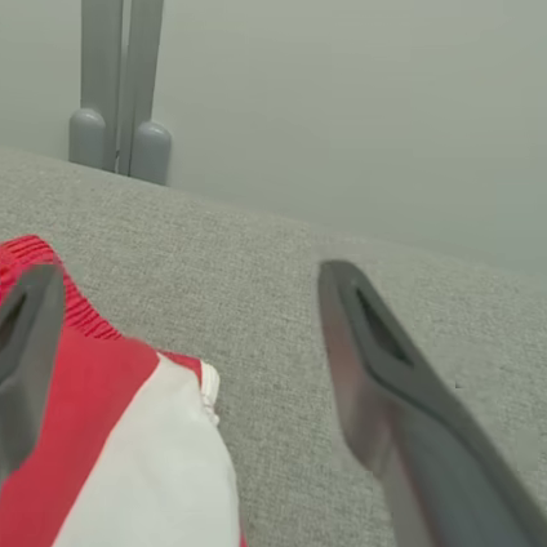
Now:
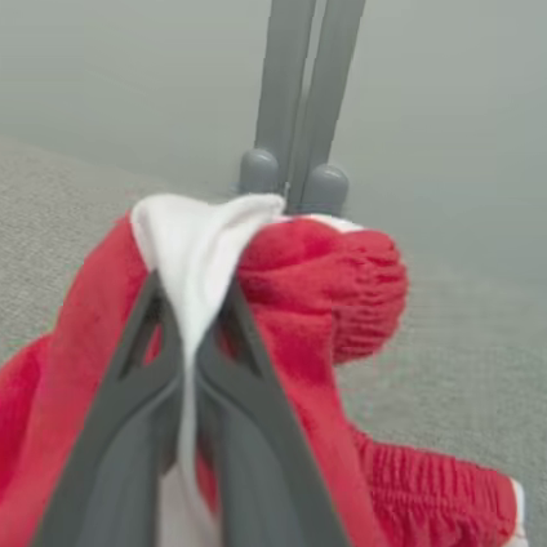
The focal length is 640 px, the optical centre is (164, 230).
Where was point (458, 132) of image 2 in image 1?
[261, 87]
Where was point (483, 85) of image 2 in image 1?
[278, 43]
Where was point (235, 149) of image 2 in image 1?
[62, 109]
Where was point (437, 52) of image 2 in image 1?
[237, 11]
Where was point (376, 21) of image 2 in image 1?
out of view
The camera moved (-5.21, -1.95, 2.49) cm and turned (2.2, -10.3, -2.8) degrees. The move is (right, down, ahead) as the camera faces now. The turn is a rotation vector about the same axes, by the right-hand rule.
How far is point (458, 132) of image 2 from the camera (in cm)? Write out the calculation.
In image 1: (261, 87)
Lens distortion: small
With the camera's turn undone = (261, 87) rotated by (-2.2, 10.3, 2.8) degrees = (389, 115)
Shift in x = 389 − 458 = -69 px
Pixels from centre = 389 − 164 = 225 px
Depth = (focal length × move right − pixels from centre × move ahead) / shift = (640 × (-5.21) − 225 × 2.49) / (-69) = (-3334.4 − 560.25) / (-69) = -3894.65 / (-69) = 56.4 cm
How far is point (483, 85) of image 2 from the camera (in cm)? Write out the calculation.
In image 1: (278, 43)
Lens distortion: small
With the camera's turn undone = (278, 43) rotated by (-2.2, 10.3, 2.8) degrees = (409, 69)
Shift in x = 409 − 483 = -74 px
Pixels from centre = 409 − 164 = 245 px
Depth = (focal length × move right − pixels from centre × move ahead) / shift = (640 × (-5.21) − 245 × 2.49) / (-74) = (-3334.4 − 610.05) / (-74) = -3944.45 / (-74) = 53.3 cm
